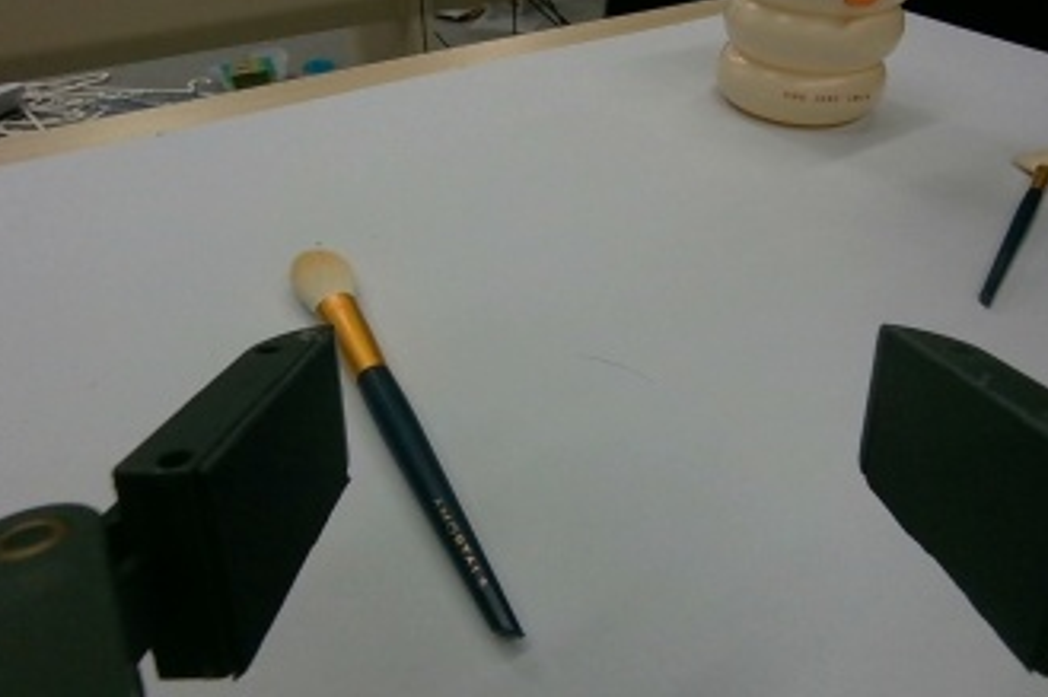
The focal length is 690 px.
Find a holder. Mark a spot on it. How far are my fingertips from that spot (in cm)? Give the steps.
Where the fingertips would meet: at (613, 354), depth ≈ 11.2 cm
Holder: at (823, 30), depth ≈ 37.2 cm
Forward = object depth - fingertip depth = 37.2 - 11.2 = 26.0 cm
Right of the fingertips ≈ 13.9 cm
Down from the fingertips ≈ -16.0 cm
Total distance = sqrt(forward^2 + right^2 + down^2) = sqrt(26.0^2 + 13.9^2 + (-16.0)^2) = 33.5 cm
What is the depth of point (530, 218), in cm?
32.6
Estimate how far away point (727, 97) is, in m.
0.425
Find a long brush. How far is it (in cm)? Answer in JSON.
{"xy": [409, 450], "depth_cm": 20.7}
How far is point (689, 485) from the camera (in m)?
0.210
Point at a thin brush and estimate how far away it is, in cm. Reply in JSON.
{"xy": [1024, 227], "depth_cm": 32.4}
